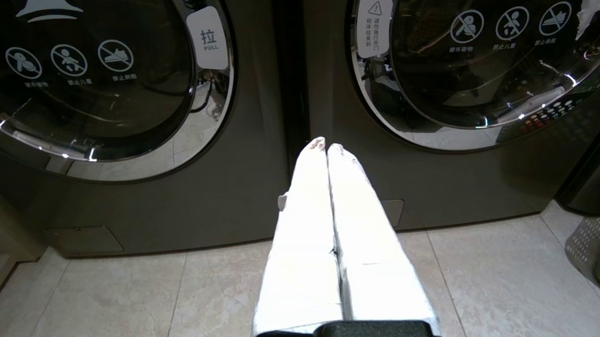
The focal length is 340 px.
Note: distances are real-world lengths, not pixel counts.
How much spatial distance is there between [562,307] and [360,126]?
0.614 metres

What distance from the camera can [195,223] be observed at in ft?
2.780

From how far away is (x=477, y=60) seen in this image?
59.8 cm

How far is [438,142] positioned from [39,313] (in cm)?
105.1

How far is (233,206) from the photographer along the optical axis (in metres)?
0.819

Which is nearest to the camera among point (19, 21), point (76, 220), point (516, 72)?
point (19, 21)

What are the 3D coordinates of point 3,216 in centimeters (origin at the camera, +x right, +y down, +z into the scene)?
(-76.0, 12.5, 84.4)

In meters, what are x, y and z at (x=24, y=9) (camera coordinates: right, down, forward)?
(-0.415, -0.240, 0.504)

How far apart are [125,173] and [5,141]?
0.717 ft

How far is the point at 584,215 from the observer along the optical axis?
3.000 ft

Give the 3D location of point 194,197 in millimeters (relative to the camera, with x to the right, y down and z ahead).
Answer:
(-247, 68, 785)

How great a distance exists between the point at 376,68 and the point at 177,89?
35.4 centimetres

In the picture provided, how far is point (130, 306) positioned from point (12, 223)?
38.7cm

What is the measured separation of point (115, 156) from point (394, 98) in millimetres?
562

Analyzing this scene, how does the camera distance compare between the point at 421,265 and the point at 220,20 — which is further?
the point at 421,265

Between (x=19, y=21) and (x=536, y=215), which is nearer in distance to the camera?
(x=19, y=21)

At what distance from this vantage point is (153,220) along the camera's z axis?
828mm

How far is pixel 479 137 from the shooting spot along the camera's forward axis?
701mm

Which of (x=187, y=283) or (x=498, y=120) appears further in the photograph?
(x=187, y=283)

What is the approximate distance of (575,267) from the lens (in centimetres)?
81.0

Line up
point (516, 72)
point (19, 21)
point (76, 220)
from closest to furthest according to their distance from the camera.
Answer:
point (19, 21) < point (516, 72) < point (76, 220)

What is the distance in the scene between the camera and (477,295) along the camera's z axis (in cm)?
77.5

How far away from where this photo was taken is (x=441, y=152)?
72.4 cm
